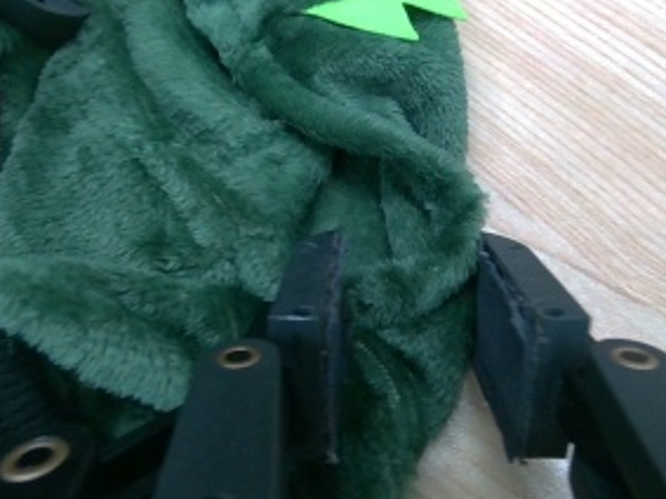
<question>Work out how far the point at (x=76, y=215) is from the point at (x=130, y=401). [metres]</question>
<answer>approx 0.037 m</answer>
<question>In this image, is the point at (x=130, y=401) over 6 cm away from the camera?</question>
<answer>yes</answer>
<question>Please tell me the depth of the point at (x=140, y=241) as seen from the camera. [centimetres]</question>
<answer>The camera is 9.6 cm from the point at (x=140, y=241).</answer>
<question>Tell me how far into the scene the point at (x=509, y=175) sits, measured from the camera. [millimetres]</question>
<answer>About 121 mm from the camera.</answer>
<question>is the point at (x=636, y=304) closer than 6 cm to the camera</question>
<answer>no</answer>
